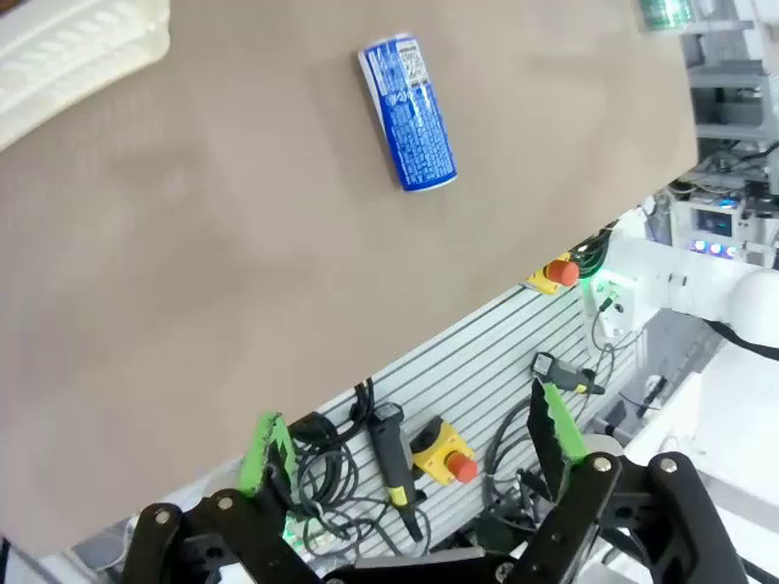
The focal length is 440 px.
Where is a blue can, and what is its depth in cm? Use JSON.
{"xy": [393, 66], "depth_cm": 32.4}
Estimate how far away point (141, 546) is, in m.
0.080
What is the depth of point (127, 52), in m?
0.254
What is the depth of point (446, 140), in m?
0.363
